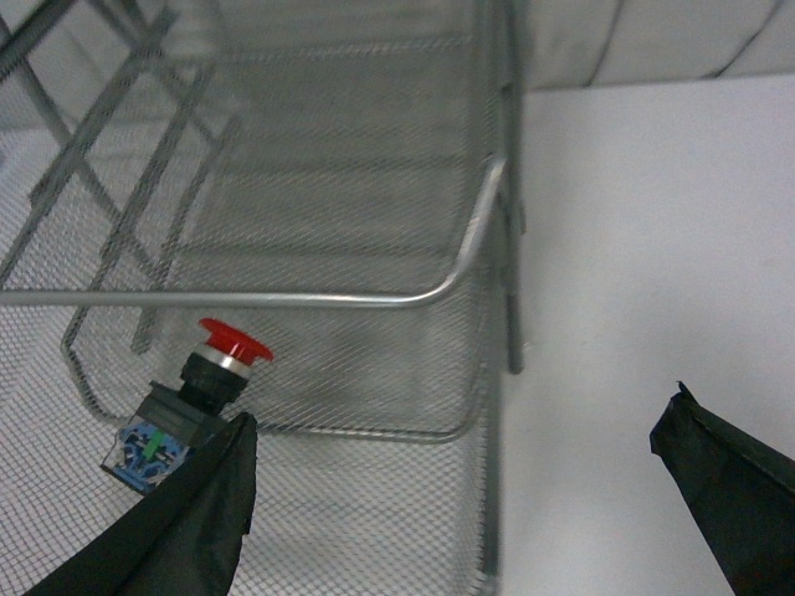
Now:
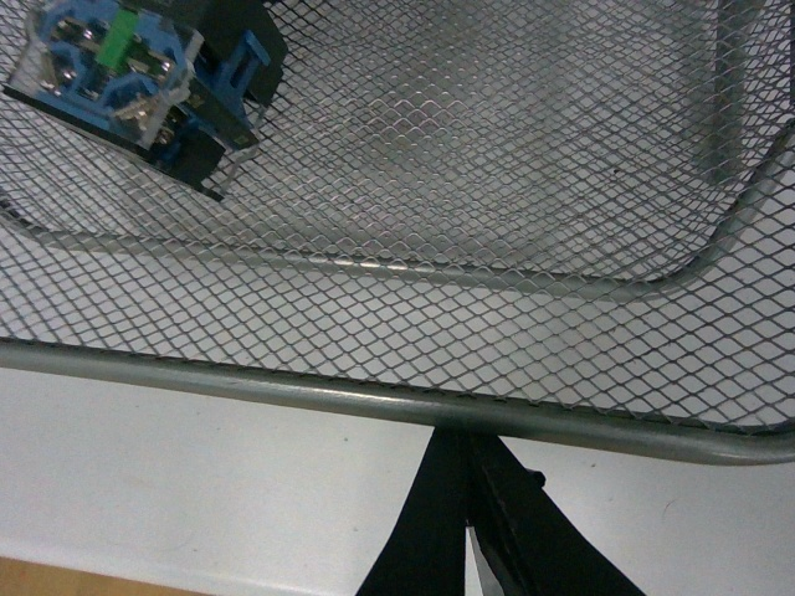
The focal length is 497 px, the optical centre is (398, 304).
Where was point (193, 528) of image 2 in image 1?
out of view
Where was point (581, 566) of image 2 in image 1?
on the gripper
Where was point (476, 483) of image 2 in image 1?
on the gripper
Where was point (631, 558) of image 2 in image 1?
out of view
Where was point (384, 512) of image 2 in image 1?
out of view
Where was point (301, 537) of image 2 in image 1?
out of view
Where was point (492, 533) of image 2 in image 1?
on the gripper
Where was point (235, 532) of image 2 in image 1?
out of view
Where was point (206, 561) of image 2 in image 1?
out of view
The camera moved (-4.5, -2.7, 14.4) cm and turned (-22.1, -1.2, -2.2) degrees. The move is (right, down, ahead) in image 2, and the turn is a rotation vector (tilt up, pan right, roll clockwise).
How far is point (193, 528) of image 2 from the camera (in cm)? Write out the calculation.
Same point in image 1: out of view, so can't triangulate
Depth ≈ 19.3 cm
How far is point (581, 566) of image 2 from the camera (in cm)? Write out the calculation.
Same point in image 1: it moves with the camera, so can't triangulate
Depth ≈ 6.1 cm
